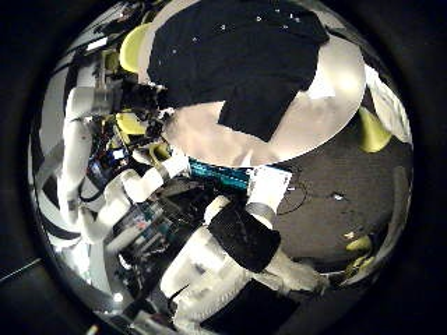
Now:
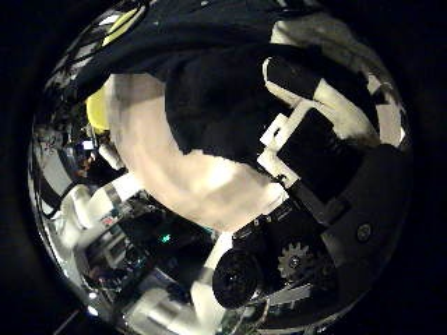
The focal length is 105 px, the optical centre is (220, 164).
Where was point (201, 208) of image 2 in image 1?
[241, 150]
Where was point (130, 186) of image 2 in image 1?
[176, 165]
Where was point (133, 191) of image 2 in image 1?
[179, 169]
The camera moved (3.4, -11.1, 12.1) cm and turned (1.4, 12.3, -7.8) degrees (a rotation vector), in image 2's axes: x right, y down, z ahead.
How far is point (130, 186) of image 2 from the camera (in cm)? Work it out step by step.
Match in image 1: (176, 165)
Lens distortion: too large to triangulate
Depth ≈ 33.7 cm
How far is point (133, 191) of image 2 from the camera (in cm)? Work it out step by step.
Match in image 1: (179, 169)
Lens distortion: too large to triangulate
Depth ≈ 34.9 cm
